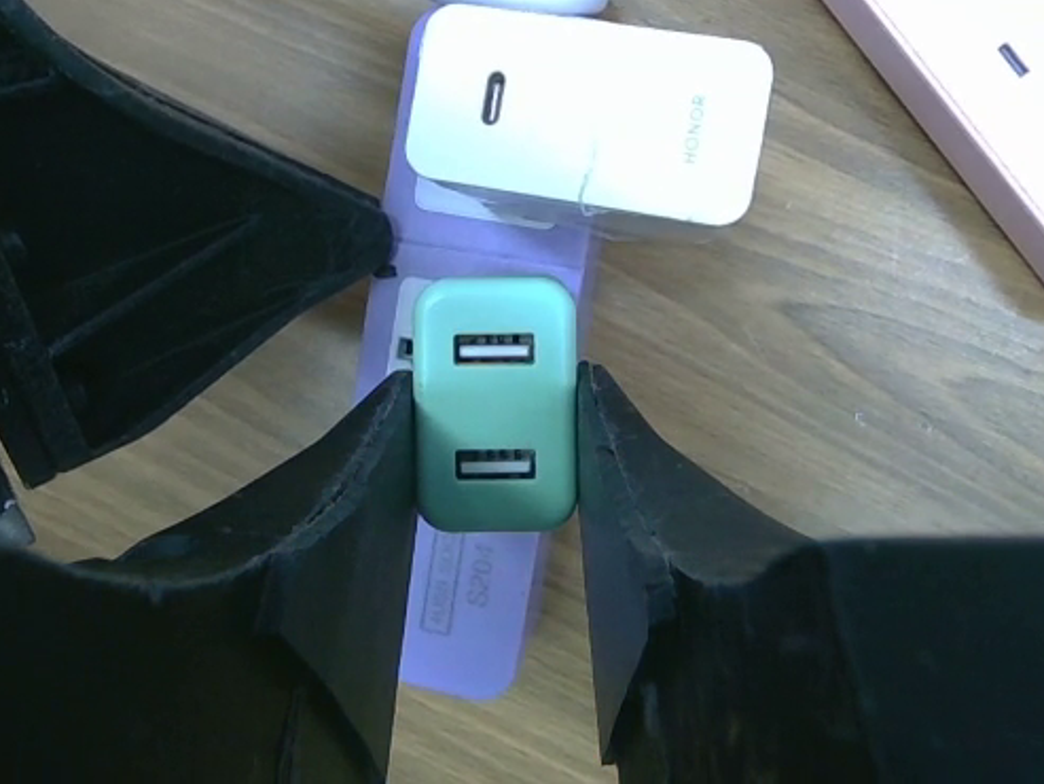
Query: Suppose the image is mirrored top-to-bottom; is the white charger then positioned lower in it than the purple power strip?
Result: yes
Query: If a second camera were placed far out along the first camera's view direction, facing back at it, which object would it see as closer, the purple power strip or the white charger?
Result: the purple power strip
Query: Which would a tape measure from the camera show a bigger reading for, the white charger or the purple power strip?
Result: the purple power strip
